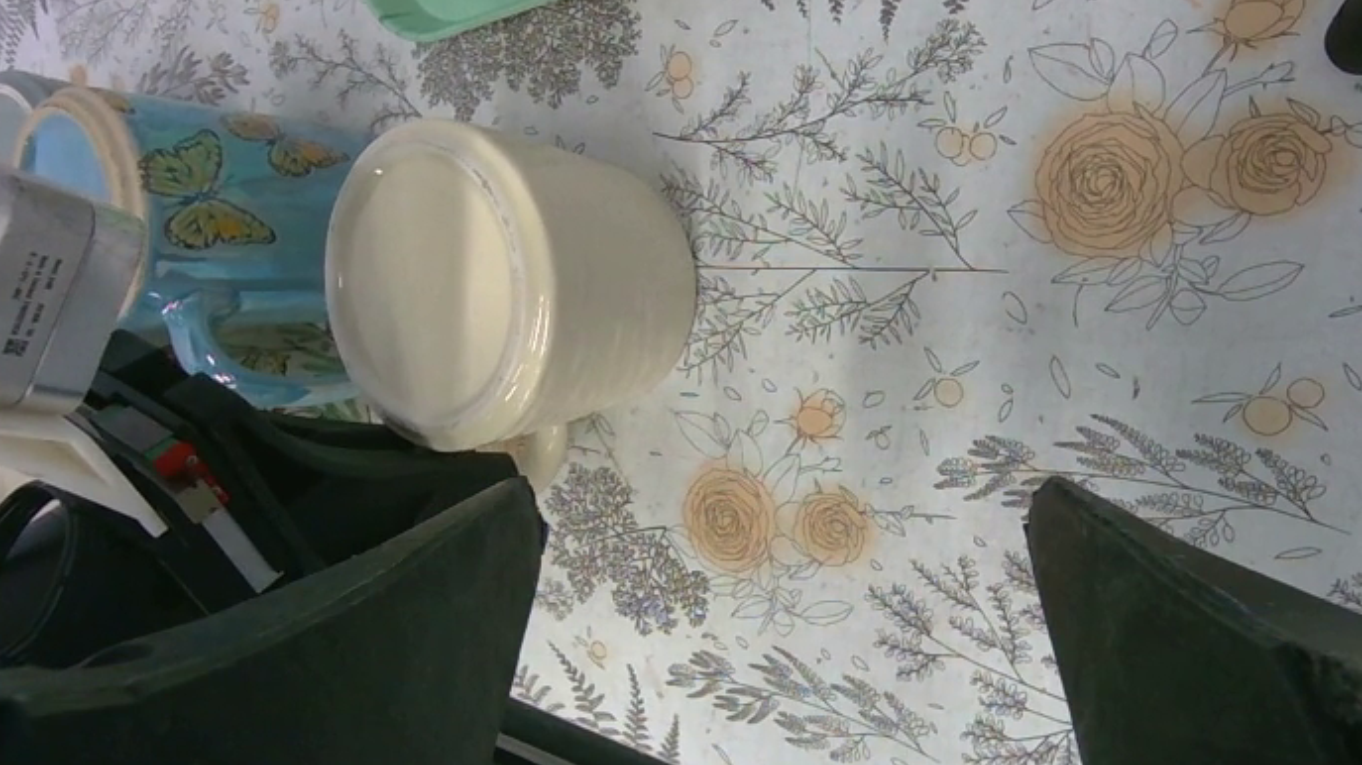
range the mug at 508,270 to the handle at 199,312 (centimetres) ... 14.6
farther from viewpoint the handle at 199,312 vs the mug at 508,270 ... handle
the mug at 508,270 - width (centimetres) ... 12.0
